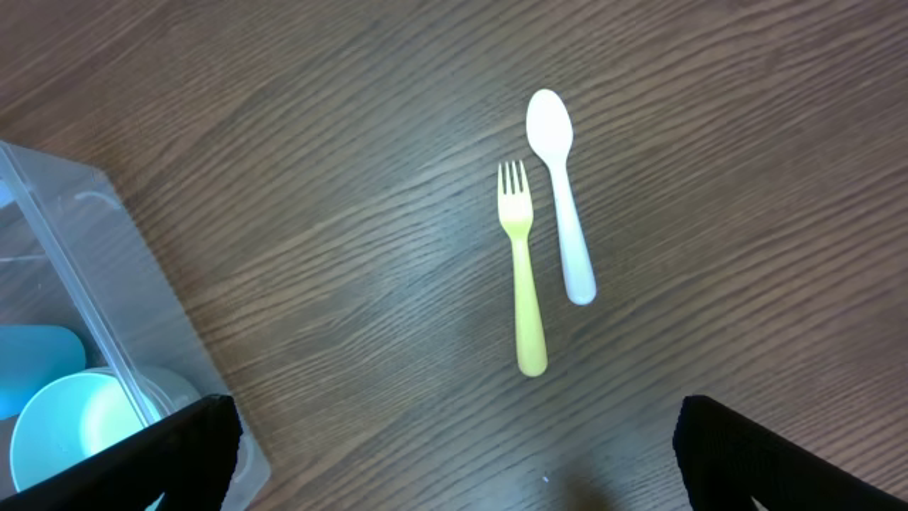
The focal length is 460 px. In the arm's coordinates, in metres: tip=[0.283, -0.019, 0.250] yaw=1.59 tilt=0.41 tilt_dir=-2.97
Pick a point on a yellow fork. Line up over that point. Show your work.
Yellow fork: pixel (515, 203)
Going straight down, the gripper lands at: (473, 292)
Offset right in the image: about 0.031 m
Offset up in the image: about 0.068 m
Image right, in the arm's axes = (cos(yaw), sin(yaw)) = (cos(1.59), sin(1.59)) = (-0.019, 1.000)
Image up, in the arm's axes = (-sin(yaw), cos(yaw)) = (-1.000, -0.019)
Move = offset right * image right + offset up * image up = 0.031 * (-0.019, 1.000) + 0.068 * (-1.000, -0.019) = (-0.069, 0.030) m
New position = tip + move = (0.283, -0.019) + (-0.069, 0.030) = (0.214, 0.011) m
Distance to move = sqrt((-0.069)^2 + 0.030^2) = 0.075 m
Already lined up (within 0.02 m)? 0.075 >= 0.02, so no
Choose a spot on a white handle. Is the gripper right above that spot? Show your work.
White handle: pixel (575, 256)
Going straight down, the gripper lands at: (473, 292)
Offset right in the image: about 0.076 m
Offset up in the image: about 0.030 m
Image right, in the arm's axes = (cos(yaw), sin(yaw)) = (cos(1.59), sin(1.59)) = (-0.019, 1.000)
Image up, in the arm's axes = (-sin(yaw), cos(yaw)) = (-1.000, -0.019)
Move = offset right * image right + offset up * image up = 0.076 * (-0.019, 1.000) + 0.030 * (-1.000, -0.019) = (-0.031, 0.075) m
New position = tip + move = (0.283, -0.019) + (-0.031, 0.075) = (0.252, 0.056) m
Distance to move = sqrt((-0.031)^2 + 0.075^2) = 0.081 m
Lined up (within 0.02 m)? 0.081 >= 0.02, so no
